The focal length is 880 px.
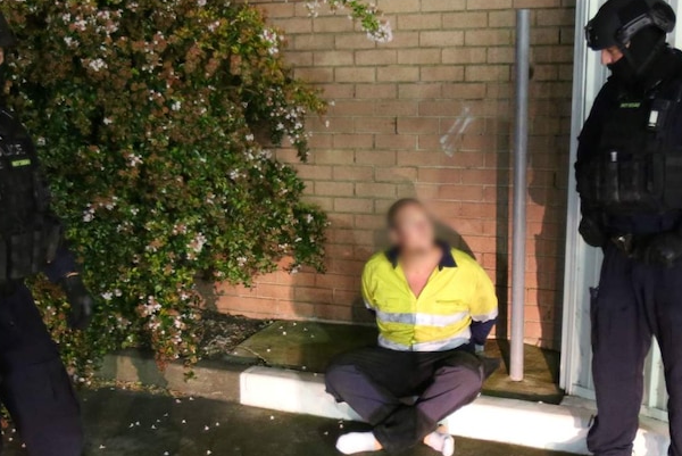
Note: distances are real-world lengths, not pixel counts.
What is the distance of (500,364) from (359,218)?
3.98 ft

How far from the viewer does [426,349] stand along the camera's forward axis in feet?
12.8

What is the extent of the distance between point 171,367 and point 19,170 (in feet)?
6.70

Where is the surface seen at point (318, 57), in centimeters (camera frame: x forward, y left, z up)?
(517, 13, 99)

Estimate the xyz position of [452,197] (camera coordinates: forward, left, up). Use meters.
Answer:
(4.96, -0.62, 0.17)

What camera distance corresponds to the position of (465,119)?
15.9 ft

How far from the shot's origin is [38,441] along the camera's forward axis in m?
3.09

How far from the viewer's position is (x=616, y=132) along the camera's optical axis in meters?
3.22

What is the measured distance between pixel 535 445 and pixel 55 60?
9.38ft

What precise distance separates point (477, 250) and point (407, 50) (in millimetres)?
1179

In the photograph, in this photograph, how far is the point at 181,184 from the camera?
4268 mm

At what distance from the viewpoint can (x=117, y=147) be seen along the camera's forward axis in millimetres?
4321

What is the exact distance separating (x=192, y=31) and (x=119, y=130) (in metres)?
0.64

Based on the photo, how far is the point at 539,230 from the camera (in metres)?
4.80

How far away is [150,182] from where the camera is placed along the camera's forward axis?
4.27 metres

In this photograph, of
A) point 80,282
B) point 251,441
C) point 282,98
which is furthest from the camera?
point 282,98

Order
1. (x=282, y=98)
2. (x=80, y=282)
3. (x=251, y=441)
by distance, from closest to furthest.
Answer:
(x=80, y=282)
(x=251, y=441)
(x=282, y=98)

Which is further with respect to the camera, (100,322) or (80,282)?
(100,322)

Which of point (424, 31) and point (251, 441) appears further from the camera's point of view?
point (424, 31)

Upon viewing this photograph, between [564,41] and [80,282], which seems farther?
[564,41]

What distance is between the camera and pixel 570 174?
417cm

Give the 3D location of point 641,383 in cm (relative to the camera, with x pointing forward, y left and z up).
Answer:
(346, -117, -61)

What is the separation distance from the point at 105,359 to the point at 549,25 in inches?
117
